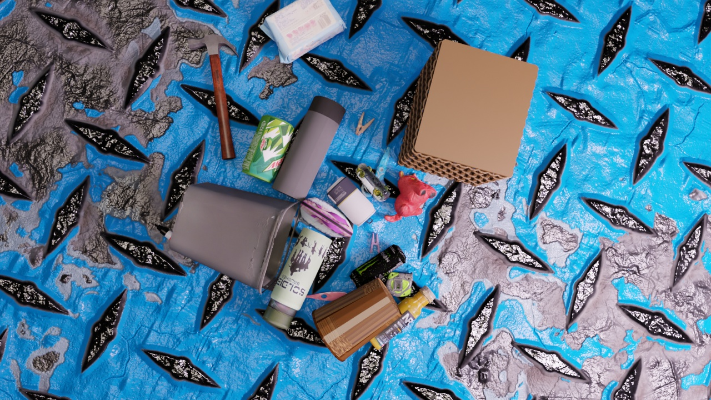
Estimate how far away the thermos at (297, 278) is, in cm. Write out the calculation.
Edge pixels: (318, 232), (273, 326)
Actual size across the line of sight ≈ 23.9 cm
Apparent size = √((318 − 273)² + (326 − 232)²) = 104 px
Focal length ≈ 510 px
Distance = focal length × actual size / apparent size = 510 × 23.9 / 104 = 117.2 cm
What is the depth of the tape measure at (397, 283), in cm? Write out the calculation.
Edge pixels: (385, 283), (412, 283)
Actual size across the line of sight ≈ 6.4 cm
Apparent size = 412 − 385 = 27 px
Distance = focal length × actual size / apparent size = 510 × 6.4 / 27 = 120.9 cm
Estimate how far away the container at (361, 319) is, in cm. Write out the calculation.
Edge pixels: (322, 340), (390, 294)
Actual size across the line of sight ≈ 18.6 cm
Apparent size = √((390 − 322)² + (340 − 294)²) = 82 px
Distance = focal length × actual size / apparent size = 510 × 18.6 / 82 = 115.7 cm
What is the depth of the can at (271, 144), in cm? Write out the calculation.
Edge pixels: (280, 118), (256, 177)
Actual size across the line of sight ≈ 14.9 cm
Apparent size = √((280 − 256)² + (177 − 118)²) = 64 px
Distance = focal length × actual size / apparent size = 510 × 14.9 / 64 = 118.7 cm
